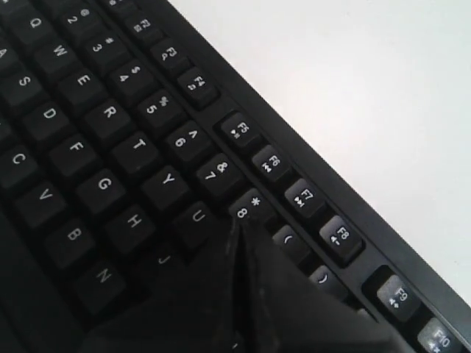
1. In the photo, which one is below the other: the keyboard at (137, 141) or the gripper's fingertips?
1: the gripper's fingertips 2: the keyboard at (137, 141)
1
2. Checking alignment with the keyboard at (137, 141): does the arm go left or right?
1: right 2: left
2
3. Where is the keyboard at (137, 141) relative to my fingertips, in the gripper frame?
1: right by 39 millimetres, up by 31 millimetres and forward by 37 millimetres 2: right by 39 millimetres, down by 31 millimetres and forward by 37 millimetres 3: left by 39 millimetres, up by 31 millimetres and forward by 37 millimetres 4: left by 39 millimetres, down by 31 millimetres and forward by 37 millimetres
3
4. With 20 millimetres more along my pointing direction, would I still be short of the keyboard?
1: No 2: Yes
2
